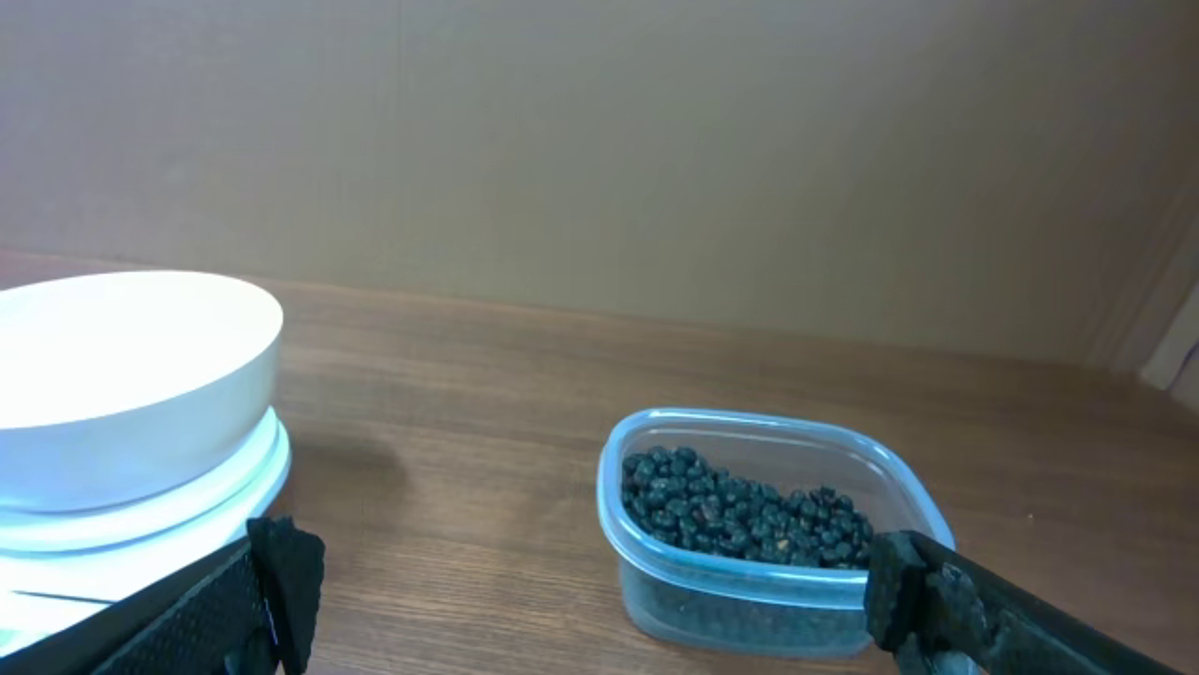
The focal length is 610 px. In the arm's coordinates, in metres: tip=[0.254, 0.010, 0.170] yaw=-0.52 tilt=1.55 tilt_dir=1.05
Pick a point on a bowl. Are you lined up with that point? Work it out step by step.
Bowl: pixel (139, 349)
Going straight down, the gripper lands: below the image
Offset right in the image ~ -0.269 m
Offset up in the image ~ 0.256 m
Image right, in the arm's axes = (cos(yaw), sin(yaw)) = (cos(-0.52), sin(-0.52)) = (0.868, -0.497)
Image up, in the arm's axes = (-sin(yaw), cos(yaw)) = (0.497, 0.868)
Move = offset right * image right + offset up * image up = -0.269 * (0.868, -0.497) + 0.256 * (0.497, 0.868) = (-0.106, 0.356) m
Target = tip + move = (0.254, 0.010) + (-0.106, 0.356) = (0.148, 0.366) m
Distance to move = sqrt((-0.106)**2 + 0.356**2) = 0.371 m
Lined up (within 0.02 m)? 0.371 >= 0.02, so no
